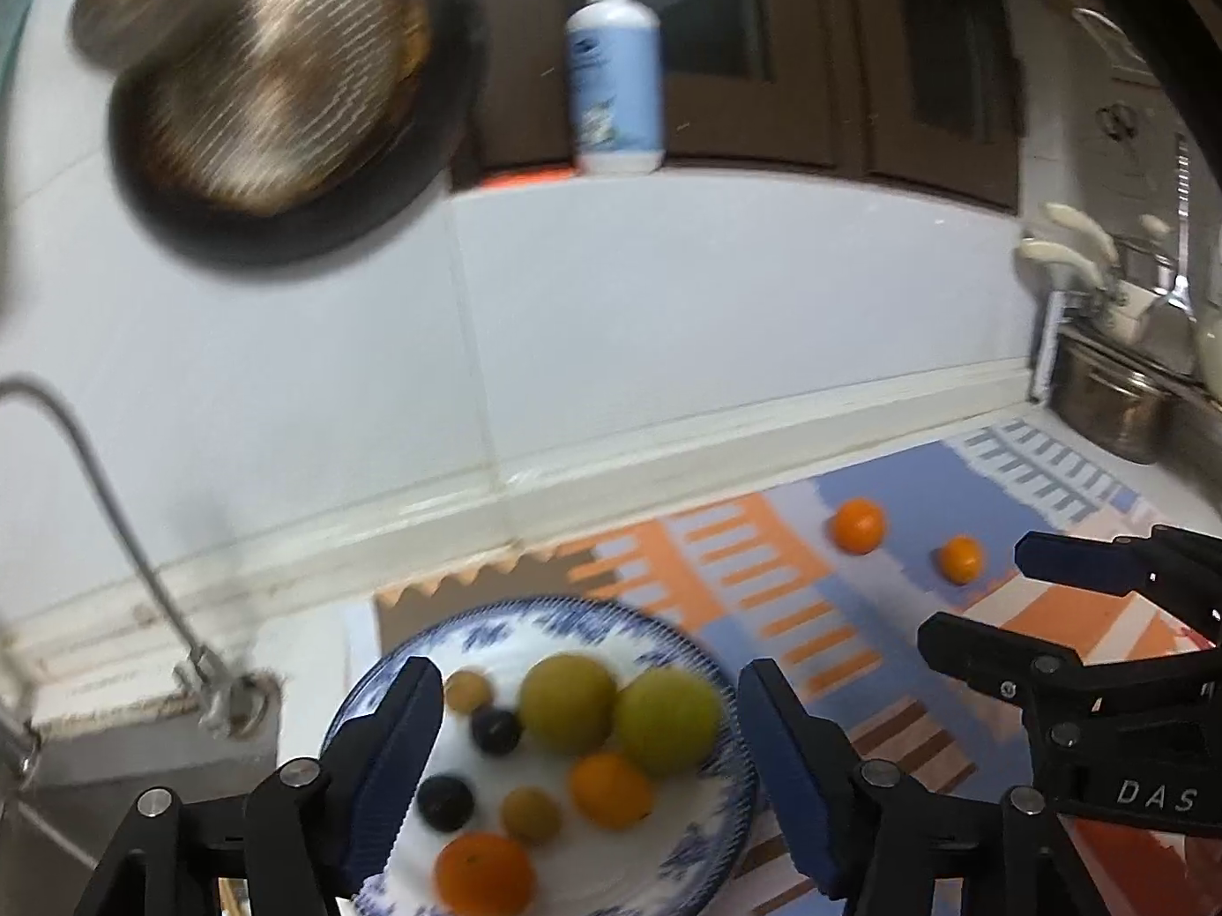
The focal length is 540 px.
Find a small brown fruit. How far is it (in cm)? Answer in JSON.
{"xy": [531, 813], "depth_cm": 20.7}
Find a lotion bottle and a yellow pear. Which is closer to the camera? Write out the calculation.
Lotion bottle: at (614, 78), depth ≈ 25.8 cm
Yellow pear: at (567, 703), depth ≈ 22.9 cm
Compare the depths: 22.9 < 25.8
Answer: yellow pear
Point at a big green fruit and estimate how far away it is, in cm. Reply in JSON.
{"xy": [667, 719], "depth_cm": 21.6}
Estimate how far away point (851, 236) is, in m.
0.37
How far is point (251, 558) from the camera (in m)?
0.34
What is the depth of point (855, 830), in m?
0.06
